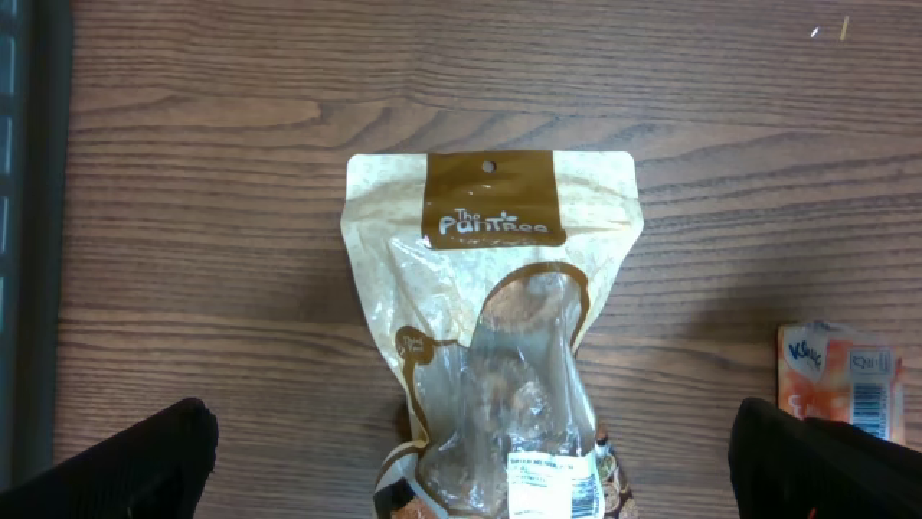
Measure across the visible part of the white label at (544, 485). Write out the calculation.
Actual size ~ 4.5 cm
Edge pixels: (509, 485), (600, 485)
Apparent size = 600 - 509 = 91 px
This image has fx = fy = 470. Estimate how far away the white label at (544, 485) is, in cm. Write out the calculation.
Distance from the camera = focal length * actual size / apparent size = 470 * 4.5 / 91 = 23.2 cm
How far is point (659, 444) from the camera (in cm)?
26.0
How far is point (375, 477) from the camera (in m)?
0.260
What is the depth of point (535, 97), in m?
0.259
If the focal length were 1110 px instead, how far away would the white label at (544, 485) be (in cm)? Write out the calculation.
Distance from the camera = focal length * actual size / apparent size = 1110 * 4.5 / 91 = 54.9 cm
